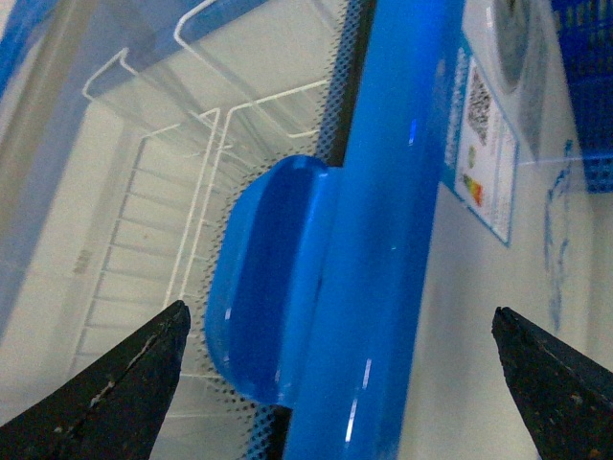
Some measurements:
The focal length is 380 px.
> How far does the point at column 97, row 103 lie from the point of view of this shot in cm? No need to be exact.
53 cm.
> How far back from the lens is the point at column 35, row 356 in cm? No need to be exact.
49 cm.
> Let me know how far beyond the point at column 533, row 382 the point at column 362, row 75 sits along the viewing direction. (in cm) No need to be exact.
5 cm.
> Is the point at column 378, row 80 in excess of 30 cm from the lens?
No.
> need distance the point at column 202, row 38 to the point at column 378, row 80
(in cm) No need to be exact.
26 cm.
